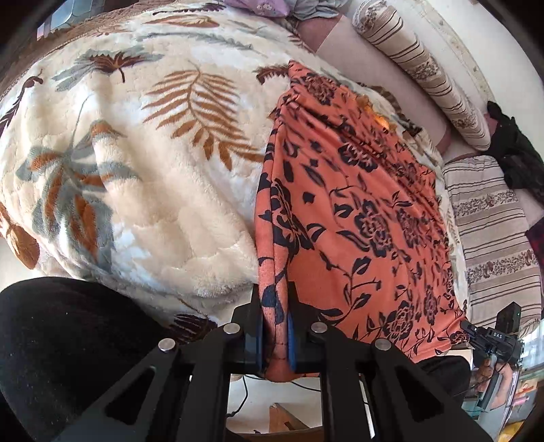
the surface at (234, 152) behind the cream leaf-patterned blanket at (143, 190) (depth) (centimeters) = 5.5
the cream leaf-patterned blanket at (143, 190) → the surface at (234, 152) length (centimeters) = 8.6
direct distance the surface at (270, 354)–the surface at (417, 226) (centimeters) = 33.9
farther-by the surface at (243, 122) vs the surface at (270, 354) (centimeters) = 10.5
